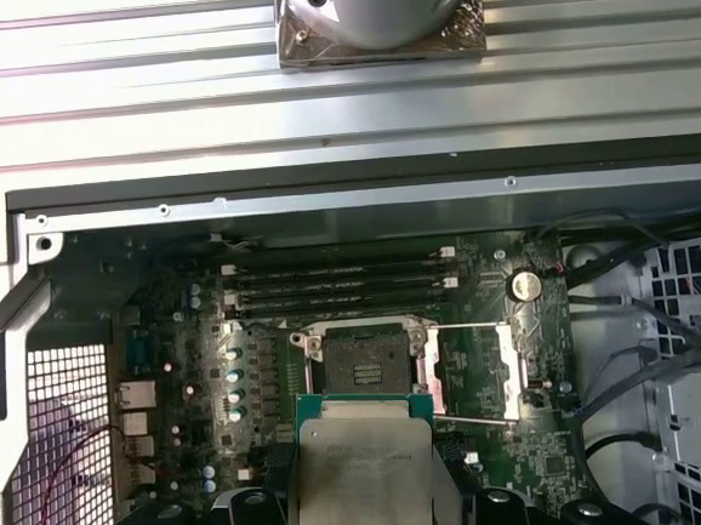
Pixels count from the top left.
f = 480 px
Operator: Distance of the cpu cover at (514, 369) from the lens (millimeters)?
Robot: approximately 331 millimeters
Operator: What distance separates pixel (690, 388) from the camera (millimeters)?
Robot: approximately 250 millimeters
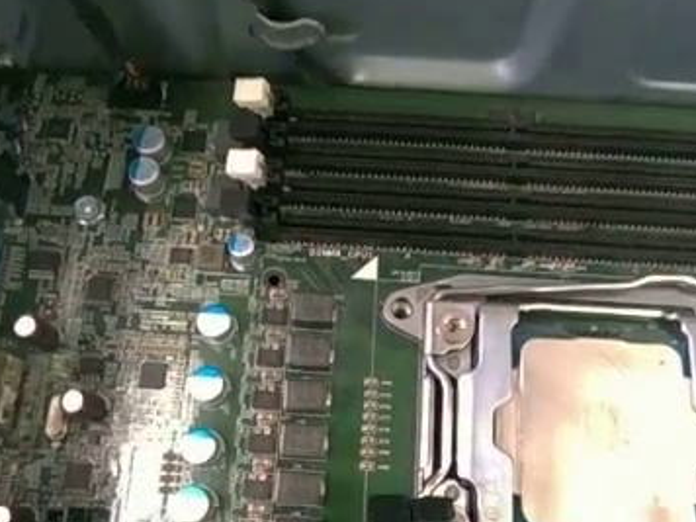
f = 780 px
Operator: Distance of the cpu cover at (599, 294) from the lens (millimeters)?
Robot: approximately 193 millimeters
Operator: What distance separates pixel (321, 239) from the camera (millimeters)?
Robot: approximately 196 millimeters
